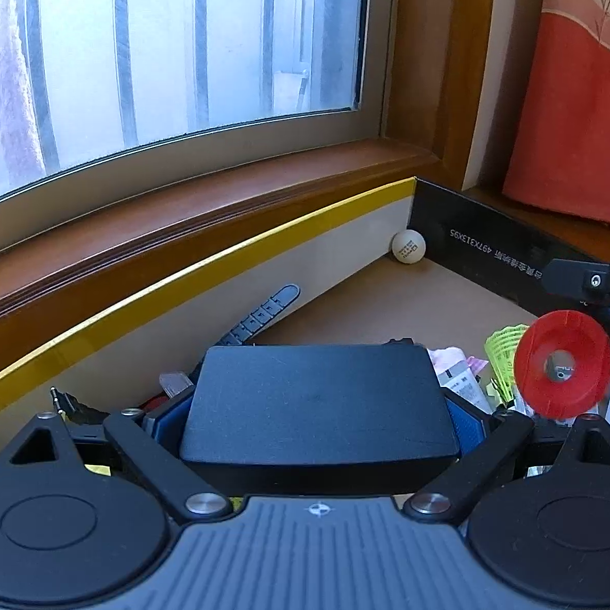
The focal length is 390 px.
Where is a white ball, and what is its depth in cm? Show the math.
Pixel: (409, 247)
Opposite edges: (395, 234), (421, 259)
Span in pixels = sqrt((421 - 395)^2 + (259 - 234)^2) = 36 px
Physical span ≈ 4.2 cm
Depth = focal length * physical span / span in pixels = 390 * 4.2 / 36 = 45.5 cm
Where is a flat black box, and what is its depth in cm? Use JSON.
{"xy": [311, 384], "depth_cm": 11.5}
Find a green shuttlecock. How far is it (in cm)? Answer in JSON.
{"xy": [502, 348], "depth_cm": 29.6}
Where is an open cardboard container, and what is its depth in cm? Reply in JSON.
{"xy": [213, 270], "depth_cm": 28.1}
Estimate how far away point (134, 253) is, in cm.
29.3
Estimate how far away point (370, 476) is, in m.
0.094
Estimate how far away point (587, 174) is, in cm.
55.7
